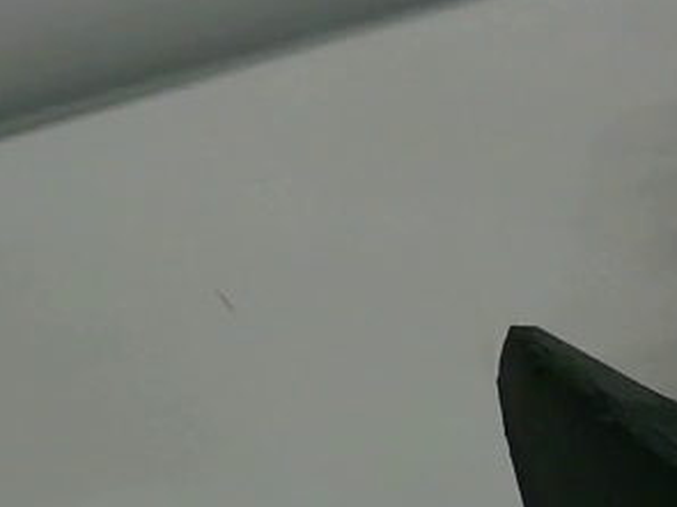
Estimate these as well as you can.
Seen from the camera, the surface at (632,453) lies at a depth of 4 inches.
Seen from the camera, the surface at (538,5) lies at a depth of 21 inches.
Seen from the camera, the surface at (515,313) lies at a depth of 18 inches.
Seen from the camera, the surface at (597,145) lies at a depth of 19 inches.
